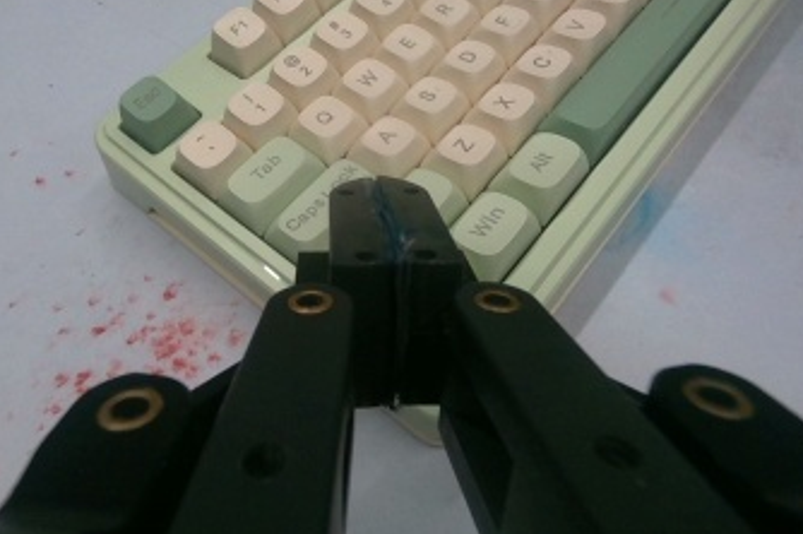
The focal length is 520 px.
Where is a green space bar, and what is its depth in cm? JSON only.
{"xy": [592, 116], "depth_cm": 13.8}
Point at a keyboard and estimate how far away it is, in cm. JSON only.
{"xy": [506, 85], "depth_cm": 14.7}
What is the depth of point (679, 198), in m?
0.153
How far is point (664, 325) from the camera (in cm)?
13.5
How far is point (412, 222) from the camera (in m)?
0.095
